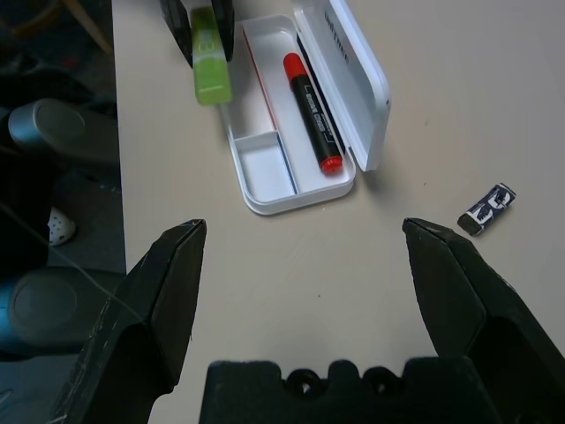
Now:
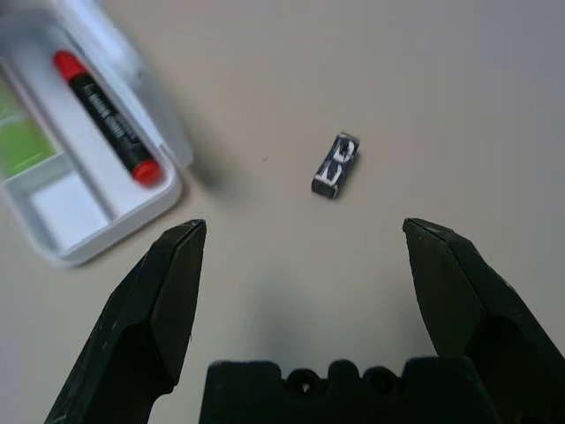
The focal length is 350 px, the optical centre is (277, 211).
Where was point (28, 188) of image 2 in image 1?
[245, 148]
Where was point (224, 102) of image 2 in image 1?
[404, 127]
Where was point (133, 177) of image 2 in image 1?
[320, 166]
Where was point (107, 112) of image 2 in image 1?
[315, 110]
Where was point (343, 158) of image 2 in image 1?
[497, 205]
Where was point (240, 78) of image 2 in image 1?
[423, 110]
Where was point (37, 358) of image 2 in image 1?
[223, 267]
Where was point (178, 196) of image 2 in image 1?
[348, 191]
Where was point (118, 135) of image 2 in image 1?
[320, 130]
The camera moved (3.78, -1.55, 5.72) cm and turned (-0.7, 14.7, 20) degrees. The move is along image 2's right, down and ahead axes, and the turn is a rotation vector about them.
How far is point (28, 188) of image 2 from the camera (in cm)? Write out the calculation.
Same point in image 1: (245, 148)
Lens distortion: small
With the camera's turn undone = (245, 148) rotated by (0.7, -14.7, -20) degrees = (129, 171)
Parallax in x = 129 - 28 = 101 px
Pixels from centre = 129 - 277 = -148 px
Depth = (focal length × move right - pixels from centre × move ahead) / parallax = (350 × 3.78 - (-148) × 5.72) / 101 = (1323 - (-846.56)) / 101 = 2169.56 / 101 = 21.5 cm
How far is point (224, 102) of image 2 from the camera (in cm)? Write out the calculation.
Same point in image 1: (404, 127)
Lens distortion: small
With the camera's turn undone = (404, 127) rotated by (0.7, -14.7, -20) degrees = (276, 105)
Parallax in x = 276 - 224 = 52 px
Pixels from centre = 276 - 277 = -1 px
Depth = (focal length × move right - pixels from centre × move ahead) / parallax = (350 × 3.78 - (-1) × 5.72) / 52 = (1323 - (-5.72)) / 52 = 1328.72 / 52 = 25.6 cm
